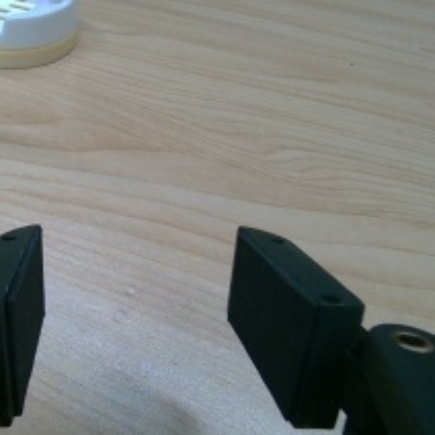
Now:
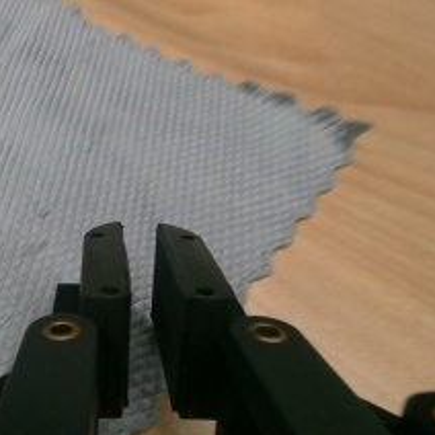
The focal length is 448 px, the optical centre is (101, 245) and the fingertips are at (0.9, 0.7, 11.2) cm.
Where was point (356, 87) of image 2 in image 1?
[81, 138]
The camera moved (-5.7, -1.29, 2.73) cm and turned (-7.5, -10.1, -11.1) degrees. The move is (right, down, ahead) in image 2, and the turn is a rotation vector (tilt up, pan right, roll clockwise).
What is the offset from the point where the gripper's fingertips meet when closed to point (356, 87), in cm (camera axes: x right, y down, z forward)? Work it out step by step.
Same point in image 1: (81, 138)
Lens distortion: small
With the camera's turn undone = (81, 138) rotated by (7.5, 10.1, 11.1) degrees = (189, 78)
Shift in x = 189 - 356 = -167 px
Pixels from centre = 189 - 101 = 88 px
Depth = (focal length * move right - pixels from centre * move ahead) / shift = (448 * (-5.7) - 88 * 2.73) / (-167) = (-2553.6 - 240.24) / (-167) = -2793.84 / (-167) = 16.7 cm
Right of the camera = (x - centre x) * depth / focal length = (356 - 101) * 16.7 / 448 = 9.5 cm
Down from the camera = (y - centre y) * depth / focal length = (87 - 245) * 16.7 / 448 = -5.9 cm
Offset = (right, down, depth) - fingertips = (9.5, -5.9, 16.7) - (0.9, 0.7, 11.2) = (8.6, -6.6, 5.5) cm
Is that point where the fingertips would close? no
